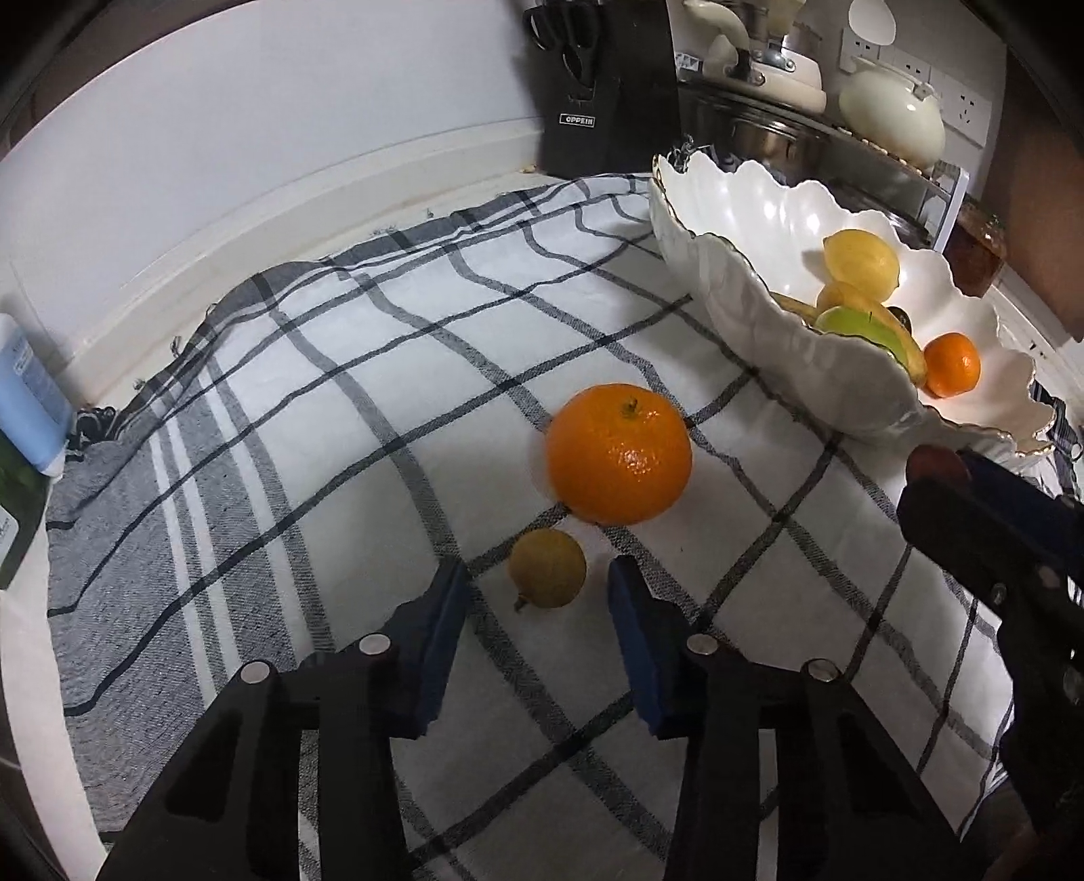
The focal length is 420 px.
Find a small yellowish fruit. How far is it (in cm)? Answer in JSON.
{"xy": [546, 568], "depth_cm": 11.3}
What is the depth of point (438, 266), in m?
0.24
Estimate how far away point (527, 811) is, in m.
0.09
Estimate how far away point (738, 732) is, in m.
0.05
